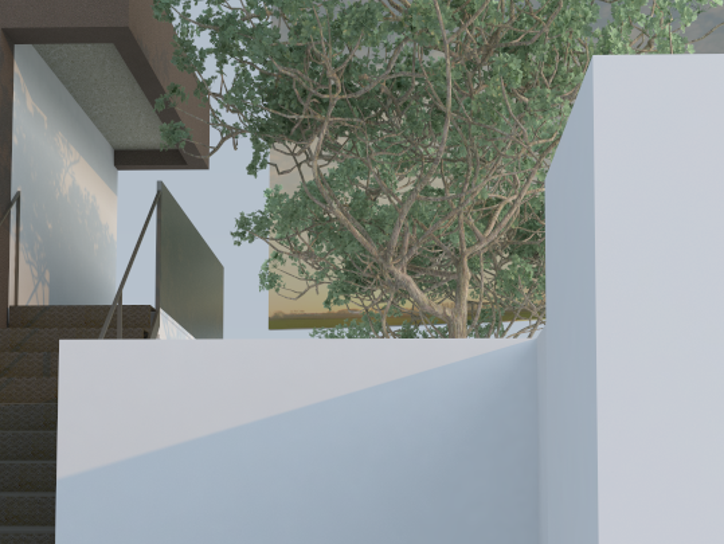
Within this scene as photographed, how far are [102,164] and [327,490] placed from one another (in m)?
6.79

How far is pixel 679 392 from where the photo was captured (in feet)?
8.57

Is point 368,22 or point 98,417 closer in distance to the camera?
point 98,417

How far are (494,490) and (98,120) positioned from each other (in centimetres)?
700

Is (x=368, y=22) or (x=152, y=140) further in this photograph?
(x=152, y=140)

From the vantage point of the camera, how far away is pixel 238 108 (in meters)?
9.83

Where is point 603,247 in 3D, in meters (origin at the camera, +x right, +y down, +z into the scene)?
(0.54, -0.05, 2.69)

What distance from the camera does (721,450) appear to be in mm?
2581

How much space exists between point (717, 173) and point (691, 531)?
80cm

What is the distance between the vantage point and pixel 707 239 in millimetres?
2683

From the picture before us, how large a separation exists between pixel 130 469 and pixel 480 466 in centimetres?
197

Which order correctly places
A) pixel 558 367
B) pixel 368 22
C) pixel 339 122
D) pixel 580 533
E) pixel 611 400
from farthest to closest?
pixel 339 122, pixel 368 22, pixel 558 367, pixel 580 533, pixel 611 400

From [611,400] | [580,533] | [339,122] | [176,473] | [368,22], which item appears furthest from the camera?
[339,122]

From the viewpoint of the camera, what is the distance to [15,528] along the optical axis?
23.8 feet

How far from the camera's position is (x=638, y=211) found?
2.70 metres

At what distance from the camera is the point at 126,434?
6.68 metres

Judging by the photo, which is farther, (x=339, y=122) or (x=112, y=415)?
(x=339, y=122)

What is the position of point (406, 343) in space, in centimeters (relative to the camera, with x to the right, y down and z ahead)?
(25, 40, 673)

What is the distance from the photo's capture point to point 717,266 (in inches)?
105

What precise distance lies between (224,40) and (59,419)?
344cm

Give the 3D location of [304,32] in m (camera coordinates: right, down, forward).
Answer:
(-0.37, -1.51, 7.92)

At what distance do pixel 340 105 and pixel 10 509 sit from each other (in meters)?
3.75

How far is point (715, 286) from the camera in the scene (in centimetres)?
266
